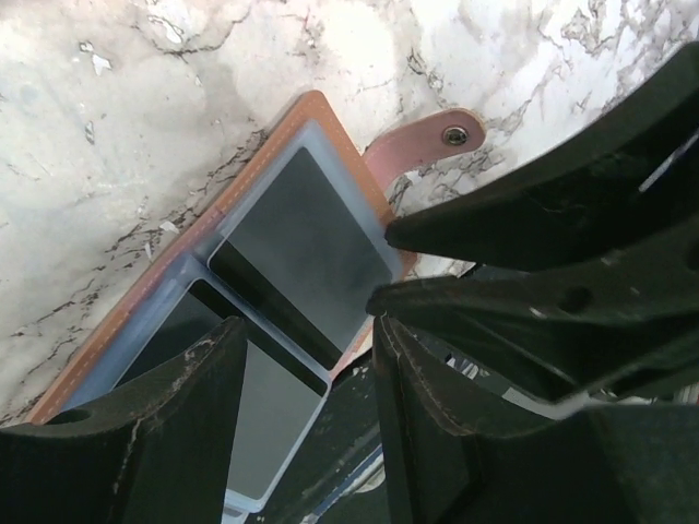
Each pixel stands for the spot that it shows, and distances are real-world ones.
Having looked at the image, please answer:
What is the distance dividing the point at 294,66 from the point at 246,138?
0.106 feet

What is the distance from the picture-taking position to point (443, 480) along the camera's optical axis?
6.6 cm

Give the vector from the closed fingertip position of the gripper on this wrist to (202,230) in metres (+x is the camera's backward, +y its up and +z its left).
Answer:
(-0.002, 0.031, 0.035)

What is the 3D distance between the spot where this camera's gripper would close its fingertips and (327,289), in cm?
4.5

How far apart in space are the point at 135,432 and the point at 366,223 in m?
0.148

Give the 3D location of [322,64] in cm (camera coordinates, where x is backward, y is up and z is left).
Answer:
(-17.6, 7.3, 1.0)

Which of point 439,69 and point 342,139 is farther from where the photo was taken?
point 439,69

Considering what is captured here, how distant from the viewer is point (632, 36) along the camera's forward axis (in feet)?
1.271

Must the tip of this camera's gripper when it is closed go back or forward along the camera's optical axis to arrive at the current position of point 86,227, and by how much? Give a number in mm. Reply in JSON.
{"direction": "back", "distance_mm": 18}

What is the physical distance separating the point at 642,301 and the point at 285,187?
112 mm

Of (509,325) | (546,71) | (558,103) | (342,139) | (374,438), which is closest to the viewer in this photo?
(509,325)

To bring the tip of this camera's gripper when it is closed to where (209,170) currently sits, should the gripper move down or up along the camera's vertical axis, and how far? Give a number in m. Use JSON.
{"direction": "up", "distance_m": 0.050}

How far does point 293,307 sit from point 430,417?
0.112 metres

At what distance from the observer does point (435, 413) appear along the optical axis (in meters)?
0.075

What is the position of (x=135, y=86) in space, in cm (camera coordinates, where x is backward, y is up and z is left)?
(-13.1, 4.9, 6.0)

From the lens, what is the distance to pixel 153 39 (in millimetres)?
132

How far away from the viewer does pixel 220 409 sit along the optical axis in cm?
11.2

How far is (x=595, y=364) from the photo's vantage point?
155mm

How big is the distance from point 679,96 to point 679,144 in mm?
17

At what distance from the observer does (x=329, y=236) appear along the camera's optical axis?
0.186 m

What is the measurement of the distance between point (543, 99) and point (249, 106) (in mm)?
221

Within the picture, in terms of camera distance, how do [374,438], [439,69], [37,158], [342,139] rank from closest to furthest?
[37,158]
[342,139]
[439,69]
[374,438]

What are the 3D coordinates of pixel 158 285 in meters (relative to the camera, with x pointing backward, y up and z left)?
(-0.143, -0.007, 0.059)

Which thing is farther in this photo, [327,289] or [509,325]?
[327,289]

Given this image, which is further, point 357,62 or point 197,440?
point 357,62

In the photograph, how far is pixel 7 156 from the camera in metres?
0.114

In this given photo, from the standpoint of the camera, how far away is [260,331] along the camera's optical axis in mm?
170
